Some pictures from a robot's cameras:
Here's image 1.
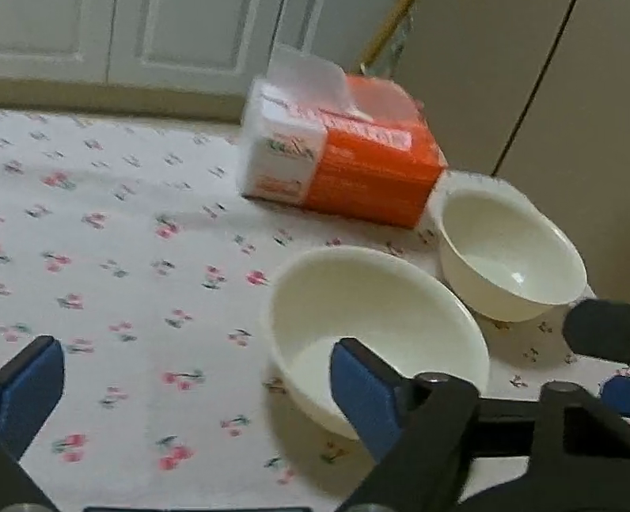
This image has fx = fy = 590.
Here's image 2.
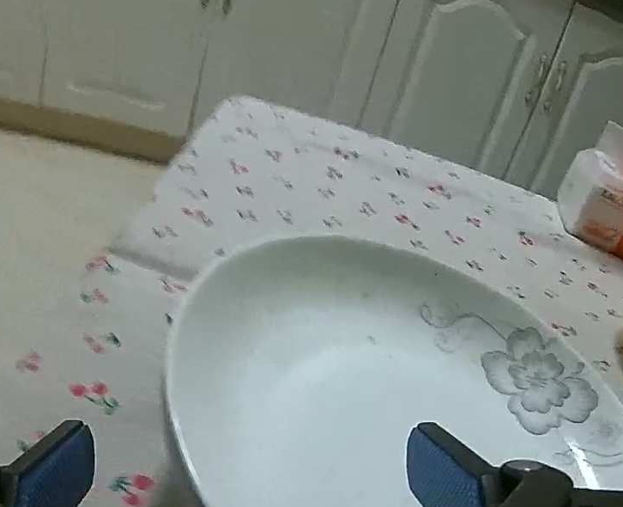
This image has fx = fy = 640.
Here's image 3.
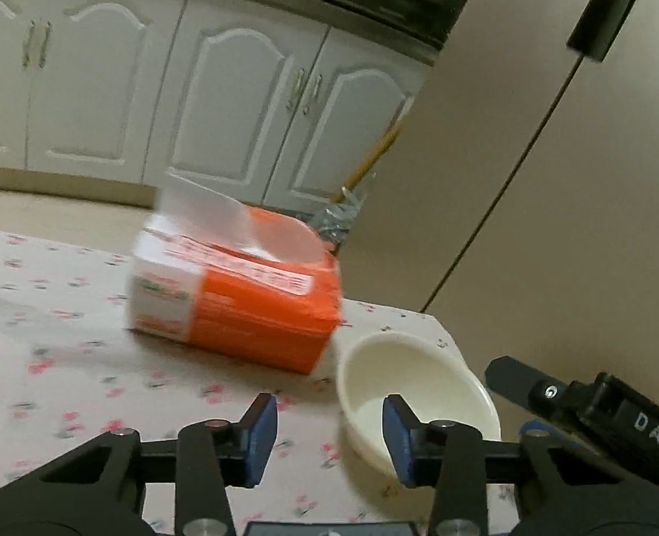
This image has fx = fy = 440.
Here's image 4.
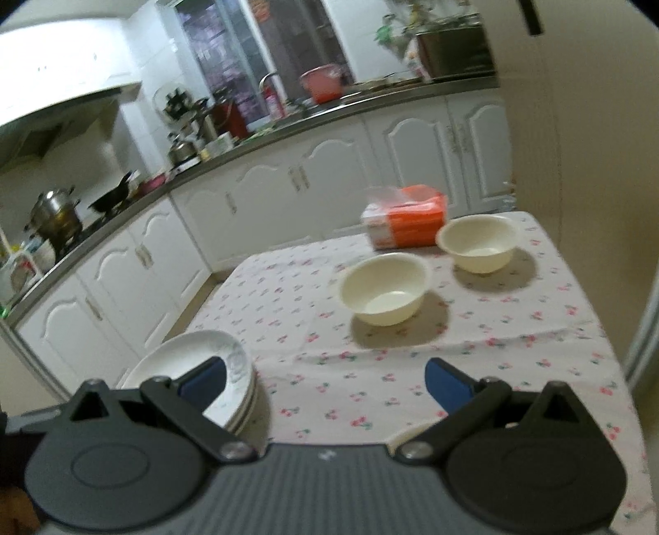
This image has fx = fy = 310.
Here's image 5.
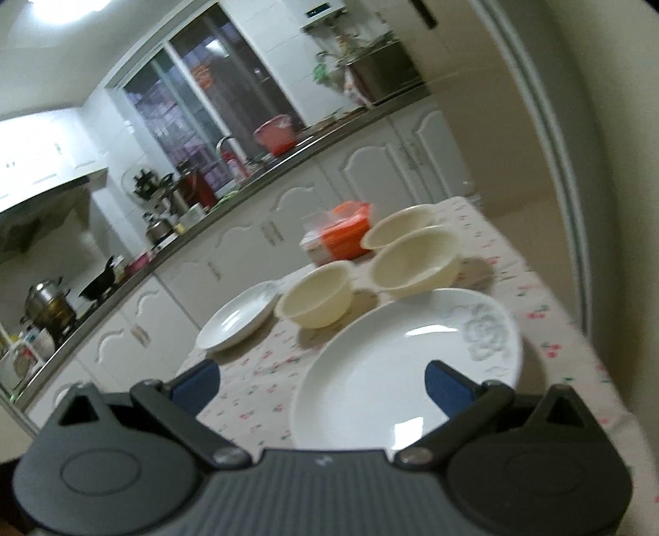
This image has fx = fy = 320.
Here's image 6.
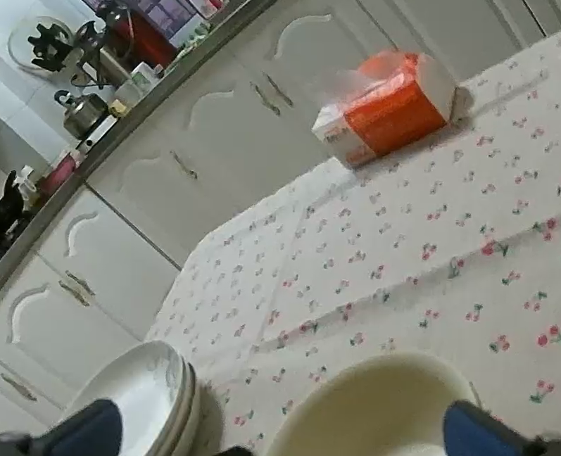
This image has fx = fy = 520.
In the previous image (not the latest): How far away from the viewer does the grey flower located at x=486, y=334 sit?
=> ~20.5 cm
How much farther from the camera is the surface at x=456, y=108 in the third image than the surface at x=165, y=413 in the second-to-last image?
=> 63.6 cm
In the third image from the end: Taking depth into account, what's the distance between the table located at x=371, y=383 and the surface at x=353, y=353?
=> ~4.1 cm
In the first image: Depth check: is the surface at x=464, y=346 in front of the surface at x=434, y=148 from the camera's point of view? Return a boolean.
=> true
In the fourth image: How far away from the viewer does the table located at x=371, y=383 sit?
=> ~26.0 cm
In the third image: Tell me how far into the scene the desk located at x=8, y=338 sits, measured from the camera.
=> ~21.8 cm
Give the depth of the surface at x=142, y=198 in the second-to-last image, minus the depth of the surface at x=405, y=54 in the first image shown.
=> 81.3 cm
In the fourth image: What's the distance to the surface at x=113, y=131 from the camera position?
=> ~142.5 cm
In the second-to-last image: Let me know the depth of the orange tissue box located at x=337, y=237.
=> ~46.3 cm
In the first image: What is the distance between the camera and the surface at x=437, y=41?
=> ~91.0 cm
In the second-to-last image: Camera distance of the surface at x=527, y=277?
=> ~23.2 cm
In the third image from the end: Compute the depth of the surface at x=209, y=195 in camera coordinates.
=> ~146.0 cm
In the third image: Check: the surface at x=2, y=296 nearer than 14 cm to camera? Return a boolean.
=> false
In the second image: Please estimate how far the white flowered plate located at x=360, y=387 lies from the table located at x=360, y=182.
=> ~22.7 cm
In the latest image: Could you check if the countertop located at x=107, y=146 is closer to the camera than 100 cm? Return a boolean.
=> false
